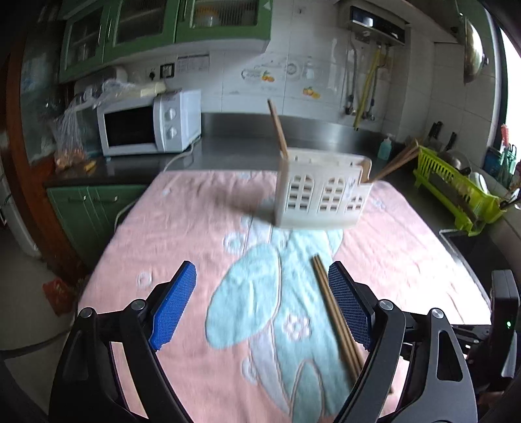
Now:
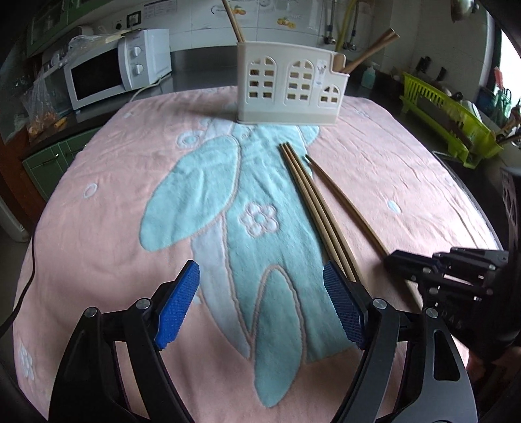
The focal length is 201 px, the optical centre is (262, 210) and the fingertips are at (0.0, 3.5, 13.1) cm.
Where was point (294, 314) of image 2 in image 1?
[318, 389]
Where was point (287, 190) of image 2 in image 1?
[317, 303]
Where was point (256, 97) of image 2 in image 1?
[294, 208]
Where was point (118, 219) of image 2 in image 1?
[183, 318]
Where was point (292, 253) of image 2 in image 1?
[319, 351]
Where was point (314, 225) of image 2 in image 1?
[335, 331]
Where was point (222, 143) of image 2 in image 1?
[264, 252]
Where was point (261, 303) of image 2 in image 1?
[297, 383]
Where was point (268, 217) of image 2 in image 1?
[303, 326]
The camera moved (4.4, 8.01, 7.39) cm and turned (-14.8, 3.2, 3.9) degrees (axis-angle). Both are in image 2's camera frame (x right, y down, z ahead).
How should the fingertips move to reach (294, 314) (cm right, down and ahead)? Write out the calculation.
Same point in image 1: (318, 389)
Lens distortion: too large to triangulate
Depth: about 13.7 cm
Right of the camera: about 2.4 cm
Down from the camera: about 7.9 cm
Offset = (right, down, depth) - fingertips = (2.4, 7.9, 13.7) - (0.0, 3.5, 13.1) = (2.4, 4.4, 0.6) cm
Between the fingers? no
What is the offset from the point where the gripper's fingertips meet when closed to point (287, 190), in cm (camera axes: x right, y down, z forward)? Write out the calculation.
Same point in image 1: (317, 303)
Lens distortion: too large to triangulate
Depth: about 22.0 cm
Right of the camera = (x - centre x) * depth / focal length = (287 - 262) * 22.0 / 201 = 2.7 cm
Down from the camera = (y - centre y) * depth / focal length = (190 - 210) * 22.0 / 201 = -2.2 cm
Offset = (right, down, depth) - fingertips = (2.7, -2.2, 22.0) - (0.0, 3.5, 13.1) = (2.7, -5.7, 8.9) cm
Between the fingers? no
